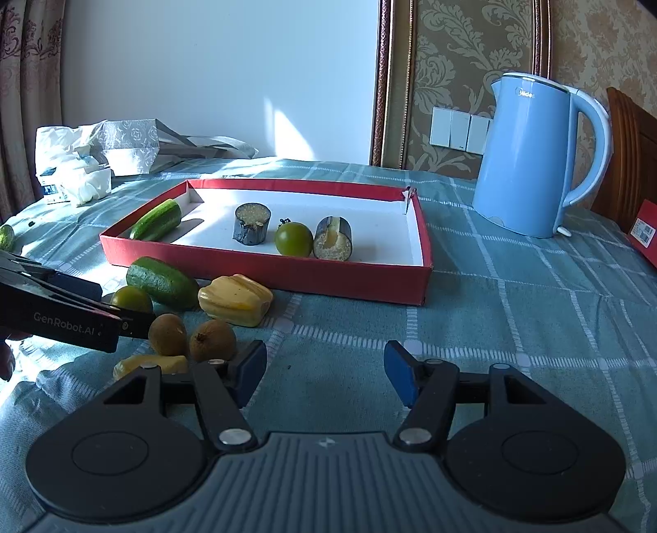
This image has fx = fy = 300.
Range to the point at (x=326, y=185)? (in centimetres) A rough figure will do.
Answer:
38cm.
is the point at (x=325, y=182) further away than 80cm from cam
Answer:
No.
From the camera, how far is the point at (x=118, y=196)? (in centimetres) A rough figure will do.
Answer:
46cm.
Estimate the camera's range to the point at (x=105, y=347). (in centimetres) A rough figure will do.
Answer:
13cm.
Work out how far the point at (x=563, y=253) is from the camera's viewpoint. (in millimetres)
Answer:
329mm.
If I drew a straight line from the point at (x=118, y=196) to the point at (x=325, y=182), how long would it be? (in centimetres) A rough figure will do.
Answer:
38cm.
